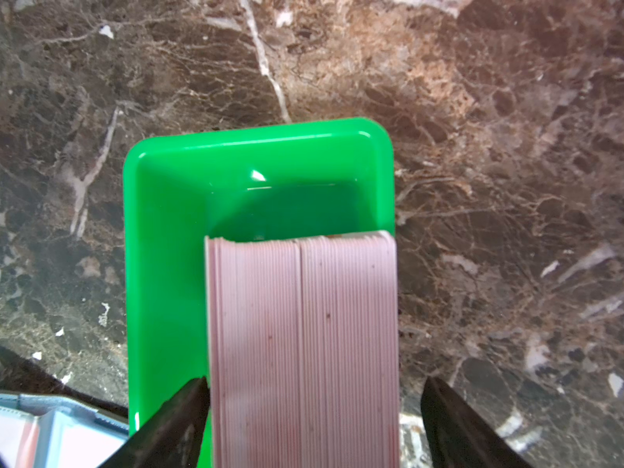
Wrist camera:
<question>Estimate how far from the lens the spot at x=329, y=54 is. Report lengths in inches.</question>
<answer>5.1</answer>
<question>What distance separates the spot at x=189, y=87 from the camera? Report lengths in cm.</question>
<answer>14.0</answer>
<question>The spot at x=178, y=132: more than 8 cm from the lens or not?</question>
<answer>Yep</answer>
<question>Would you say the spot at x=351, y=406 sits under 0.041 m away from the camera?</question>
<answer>Nope</answer>
